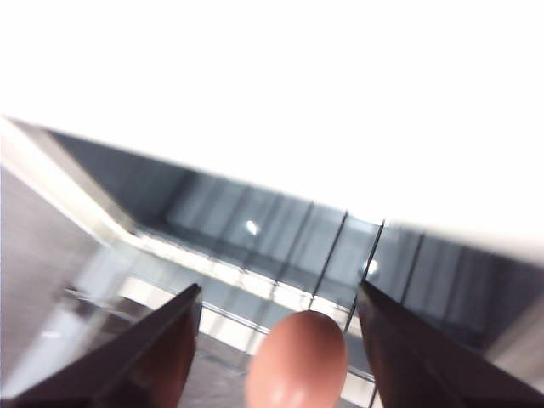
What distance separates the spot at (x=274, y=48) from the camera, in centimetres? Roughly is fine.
From the viewpoint of this photo, the spot at (x=274, y=48) is 9cm away.
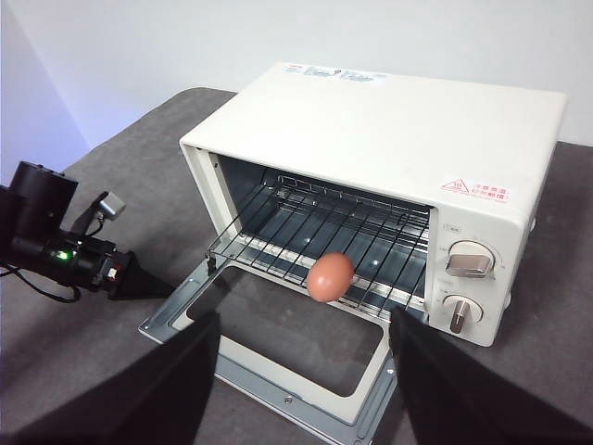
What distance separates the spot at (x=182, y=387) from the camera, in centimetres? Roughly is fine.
From the viewpoint of this photo, the spot at (x=182, y=387) is 9cm away.
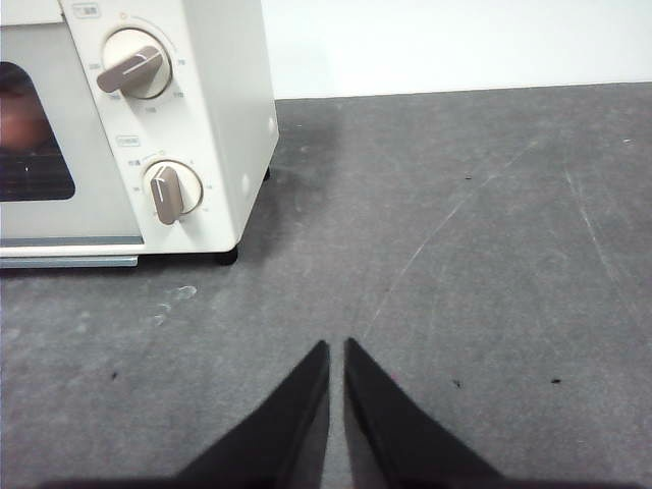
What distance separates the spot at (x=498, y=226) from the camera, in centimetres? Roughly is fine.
From the viewpoint of this photo, the spot at (x=498, y=226) is 38cm away.
